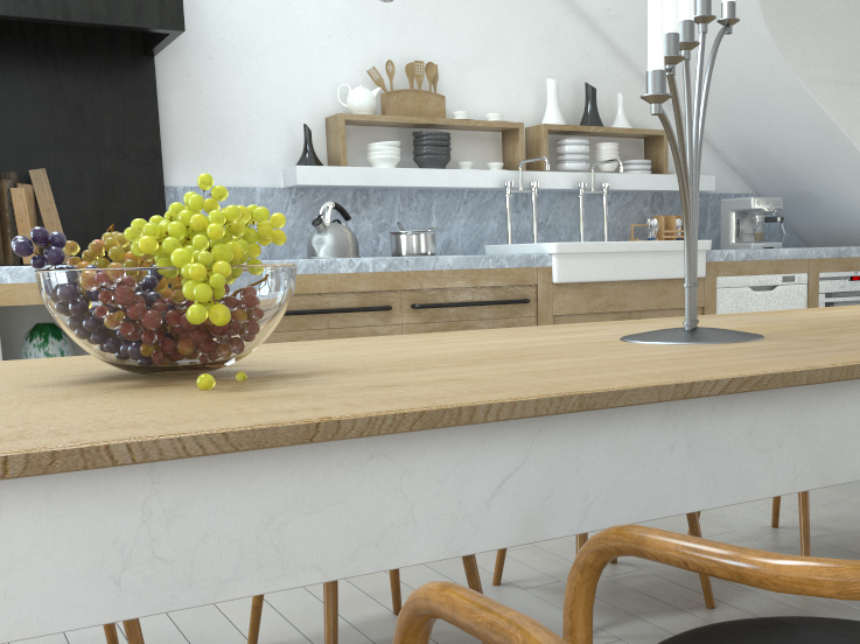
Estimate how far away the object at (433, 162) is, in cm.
562.2
